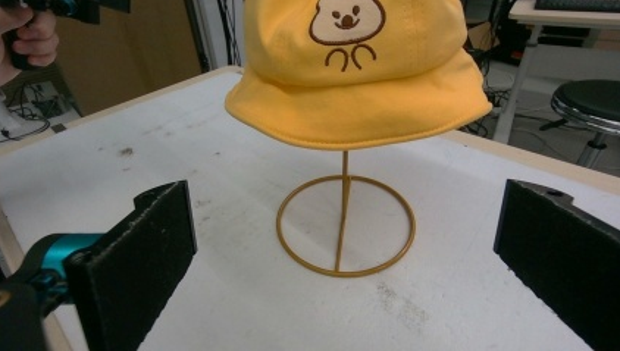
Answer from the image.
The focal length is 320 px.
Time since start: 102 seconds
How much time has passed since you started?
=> 102 seconds
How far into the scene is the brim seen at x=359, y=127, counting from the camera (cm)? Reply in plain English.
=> Along the camera's viewing axis, the brim seen at x=359, y=127 is 20.6 centimeters out.
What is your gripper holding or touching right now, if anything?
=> Nothing; the jaws are open.
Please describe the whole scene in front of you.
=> A yellow hat with an embroidered animal face rests on a wire stand with a round base, on a white tabletop with some smudges. My black gripper jaws are open at the left and right edges. In the background there are cables, a black round stool, other furniture, and a hand holding something dark at the upper left.
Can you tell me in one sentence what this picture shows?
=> A yellow hat with a cartoon animal face sits on a thin metal stand on a white table, with black gripper jaws on either side of the view.
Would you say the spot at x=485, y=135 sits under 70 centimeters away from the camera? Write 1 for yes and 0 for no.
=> 0
